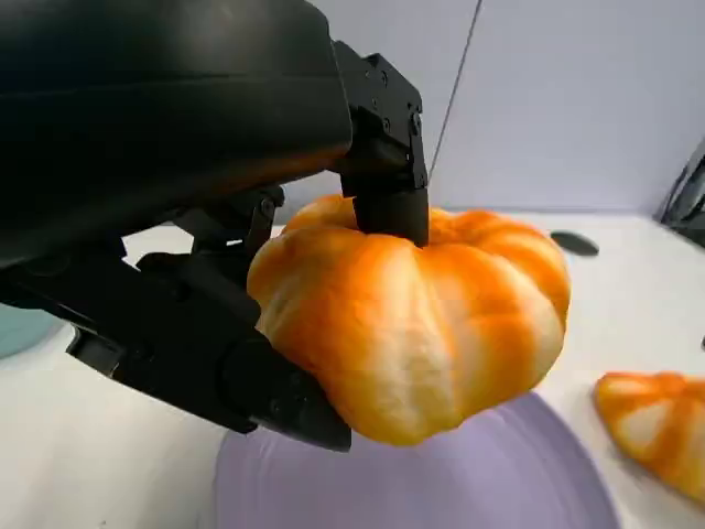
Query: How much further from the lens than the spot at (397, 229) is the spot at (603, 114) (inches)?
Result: The spot at (603, 114) is farther from the camera than the spot at (397, 229) by 15.6 inches.
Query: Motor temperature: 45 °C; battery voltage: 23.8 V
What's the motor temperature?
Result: The motor temperature is 45 °C.
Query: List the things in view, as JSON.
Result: ["robot gripper", "bread-like item in the gripper", "bread-like item on the table", "purple plate", "pale green round object", "white table", "pale wall"]
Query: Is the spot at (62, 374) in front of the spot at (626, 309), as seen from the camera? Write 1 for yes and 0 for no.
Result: 1
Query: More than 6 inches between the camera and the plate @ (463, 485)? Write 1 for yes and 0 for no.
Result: 1
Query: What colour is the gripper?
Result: The gripper is black.
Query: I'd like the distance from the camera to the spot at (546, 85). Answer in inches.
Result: Measured from the camera, the spot at (546, 85) is 19.5 inches away.
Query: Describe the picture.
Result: A black robot gripper holds a puffy orange-and-cream bread-like item above a purple plate on a white table, with a similar item lying to the right.
